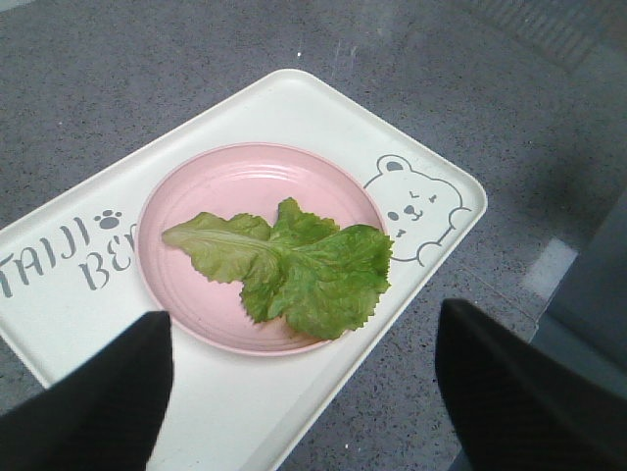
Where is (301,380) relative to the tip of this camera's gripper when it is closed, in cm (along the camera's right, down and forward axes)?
(-0.1, 8.4, 21.6)

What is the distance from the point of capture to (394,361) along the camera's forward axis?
0.36 metres

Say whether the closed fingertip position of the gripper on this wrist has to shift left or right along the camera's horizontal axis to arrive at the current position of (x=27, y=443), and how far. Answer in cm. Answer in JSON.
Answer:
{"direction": "left", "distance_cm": 3.5}

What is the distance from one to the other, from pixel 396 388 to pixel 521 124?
1.147 ft

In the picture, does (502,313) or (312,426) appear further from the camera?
(502,313)

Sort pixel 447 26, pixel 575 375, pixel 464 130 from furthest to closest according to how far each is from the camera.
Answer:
pixel 447 26
pixel 464 130
pixel 575 375

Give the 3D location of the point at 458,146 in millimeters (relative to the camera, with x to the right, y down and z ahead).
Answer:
(164, -71, 511)

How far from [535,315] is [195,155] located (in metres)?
0.32

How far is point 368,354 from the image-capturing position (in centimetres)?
35.9

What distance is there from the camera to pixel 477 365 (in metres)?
0.09

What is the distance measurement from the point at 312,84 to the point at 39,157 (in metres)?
0.28

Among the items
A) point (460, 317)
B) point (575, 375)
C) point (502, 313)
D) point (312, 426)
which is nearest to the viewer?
point (575, 375)

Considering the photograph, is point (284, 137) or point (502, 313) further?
point (284, 137)

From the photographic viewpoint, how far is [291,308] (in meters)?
0.33

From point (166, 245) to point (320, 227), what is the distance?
0.12m

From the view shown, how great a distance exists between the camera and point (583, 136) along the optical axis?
54.7 cm

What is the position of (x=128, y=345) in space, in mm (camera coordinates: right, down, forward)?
(-33, 25, 93)

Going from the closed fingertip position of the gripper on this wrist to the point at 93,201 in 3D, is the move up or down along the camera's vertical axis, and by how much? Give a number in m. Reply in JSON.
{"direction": "up", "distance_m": 0.041}

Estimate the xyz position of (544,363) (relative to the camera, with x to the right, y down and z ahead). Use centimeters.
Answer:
(4.5, 2.8, 9.1)

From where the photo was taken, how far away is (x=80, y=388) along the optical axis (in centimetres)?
7.8

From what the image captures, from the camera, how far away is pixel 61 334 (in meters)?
0.33

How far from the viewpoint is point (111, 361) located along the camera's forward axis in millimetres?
87

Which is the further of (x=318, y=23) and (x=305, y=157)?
(x=318, y=23)

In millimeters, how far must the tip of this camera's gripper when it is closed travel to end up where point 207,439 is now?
225

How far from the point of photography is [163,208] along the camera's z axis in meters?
0.39

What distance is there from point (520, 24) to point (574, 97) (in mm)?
156
